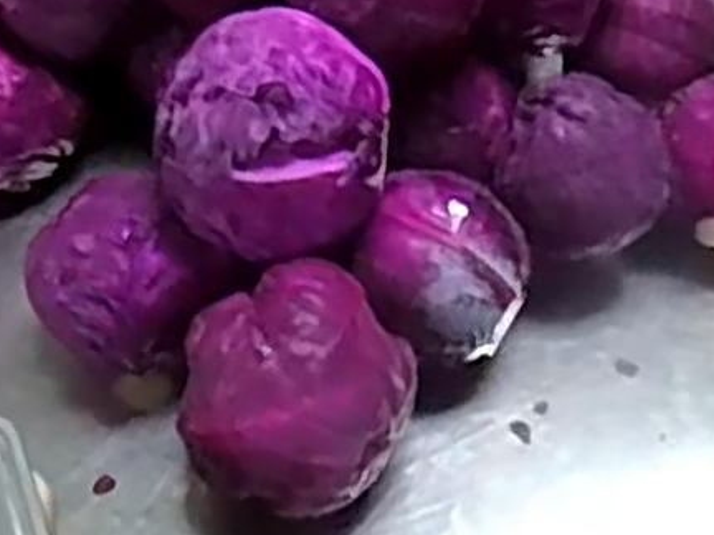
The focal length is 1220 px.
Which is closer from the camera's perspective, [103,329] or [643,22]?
[103,329]

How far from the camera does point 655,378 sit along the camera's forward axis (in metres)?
0.655

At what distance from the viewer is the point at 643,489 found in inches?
23.93

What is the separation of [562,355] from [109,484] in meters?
0.252

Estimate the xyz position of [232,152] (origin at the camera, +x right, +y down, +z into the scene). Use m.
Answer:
(-0.056, -0.051, 0.547)

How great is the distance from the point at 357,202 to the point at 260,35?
9.0 centimetres

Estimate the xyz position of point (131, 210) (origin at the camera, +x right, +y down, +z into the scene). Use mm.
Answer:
(-112, -28, 610)

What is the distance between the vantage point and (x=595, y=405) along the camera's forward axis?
0.648 metres

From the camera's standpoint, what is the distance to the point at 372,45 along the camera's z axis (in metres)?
0.619

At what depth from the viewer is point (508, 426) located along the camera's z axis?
2.115 ft

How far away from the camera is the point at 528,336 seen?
0.692 metres

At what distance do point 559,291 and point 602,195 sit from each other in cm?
10.1

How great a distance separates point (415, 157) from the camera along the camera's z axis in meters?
0.683

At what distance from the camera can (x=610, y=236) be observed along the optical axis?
0.641 metres

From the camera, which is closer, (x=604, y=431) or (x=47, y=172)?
(x=604, y=431)

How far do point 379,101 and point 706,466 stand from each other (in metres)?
0.246

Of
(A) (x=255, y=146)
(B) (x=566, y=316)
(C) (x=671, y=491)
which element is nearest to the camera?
(A) (x=255, y=146)

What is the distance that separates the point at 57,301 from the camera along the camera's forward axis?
613mm

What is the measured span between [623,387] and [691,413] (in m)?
0.039

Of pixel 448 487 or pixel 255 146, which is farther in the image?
pixel 448 487

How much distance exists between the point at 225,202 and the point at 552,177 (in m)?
0.173

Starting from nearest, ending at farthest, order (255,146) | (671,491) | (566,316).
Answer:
(255,146) → (671,491) → (566,316)

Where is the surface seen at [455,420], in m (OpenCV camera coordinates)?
(0.052, 0.081, 0.652)
